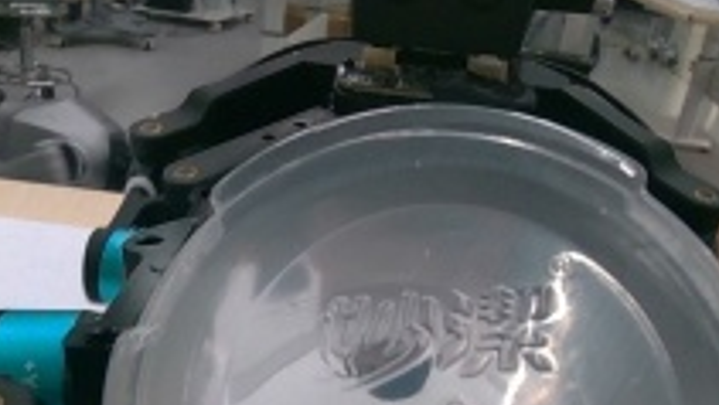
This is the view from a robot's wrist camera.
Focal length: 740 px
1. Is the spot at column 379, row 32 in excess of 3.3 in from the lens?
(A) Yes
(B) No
(A) Yes
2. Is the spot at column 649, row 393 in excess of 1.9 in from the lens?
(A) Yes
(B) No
(A) Yes
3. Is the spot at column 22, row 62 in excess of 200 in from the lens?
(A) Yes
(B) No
(B) No
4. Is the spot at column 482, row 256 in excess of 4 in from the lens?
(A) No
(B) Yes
(A) No
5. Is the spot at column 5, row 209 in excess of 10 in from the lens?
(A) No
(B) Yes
(B) Yes
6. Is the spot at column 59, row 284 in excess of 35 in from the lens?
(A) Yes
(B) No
(B) No
